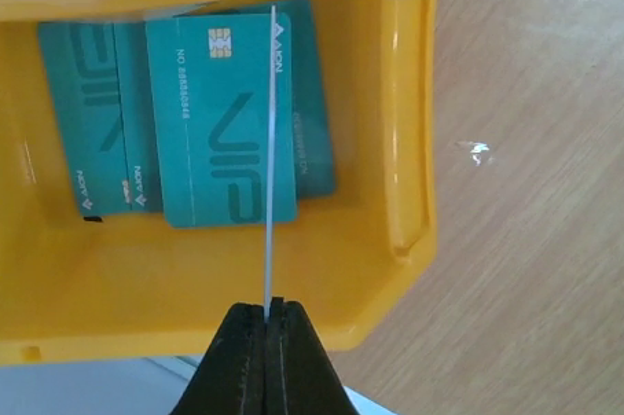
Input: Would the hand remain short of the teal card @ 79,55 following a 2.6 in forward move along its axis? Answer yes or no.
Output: Yes
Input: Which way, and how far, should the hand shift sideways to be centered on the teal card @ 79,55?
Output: 7.5 cm to the left
